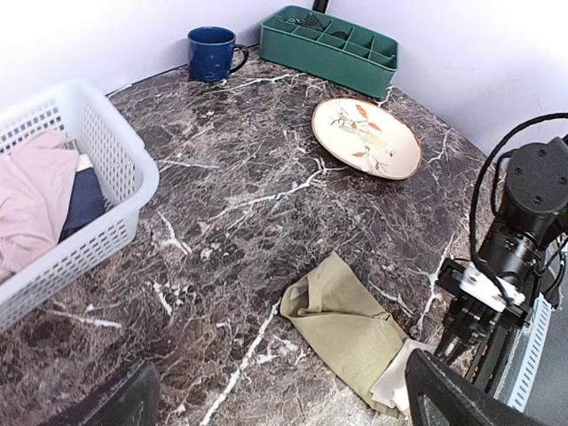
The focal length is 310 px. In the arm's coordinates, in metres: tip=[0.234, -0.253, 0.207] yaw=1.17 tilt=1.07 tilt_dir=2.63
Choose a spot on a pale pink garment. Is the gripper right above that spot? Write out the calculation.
Pale pink garment: pixel (38, 169)
Spot straight below the gripper: (240, 397)
Gap right in the image ≈ -0.262 m
Gap up in the image ≈ 0.202 m
Image right, in the arm's axes = (cos(yaw), sin(yaw)) = (cos(1.17), sin(1.17)) = (0.390, 0.921)
Image up, in the arm's axes = (-sin(yaw), cos(yaw)) = (-0.921, 0.390)
Move = gap right × image right + gap up × image up = -0.262 × (0.390, 0.921) + 0.202 × (-0.921, 0.390) = (-0.288, -0.163) m
Target = tip + move = (0.234, -0.253) + (-0.288, -0.163) = (-0.054, -0.416) m
Distance to move = √((-0.288)² + (-0.163)²) = 0.331 m
Lined up (within 0.02 m)? 0.331 ≥ 0.02, so no
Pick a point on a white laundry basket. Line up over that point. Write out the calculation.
White laundry basket: pixel (72, 106)
Spot straight below the gripper: (240, 397)
Gap right in the image ≈ -0.260 m
Gap up in the image ≈ 0.307 m
Image right, in the arm's axes = (cos(yaw), sin(yaw)) = (cos(1.17), sin(1.17)) = (0.390, 0.921)
Image up, in the arm's axes = (-sin(yaw), cos(yaw)) = (-0.921, 0.390)
Move = gap right × image right + gap up × image up = -0.260 × (0.390, 0.921) + 0.307 × (-0.921, 0.390) = (-0.384, -0.120) m
Target = tip + move = (0.234, -0.253) + (-0.384, -0.120) = (-0.150, -0.373) m
Distance to move = √((-0.384)² + (-0.120)²) = 0.402 m
Lined up before the move (within 0.02 m)? 0.402 ≥ 0.02, so no
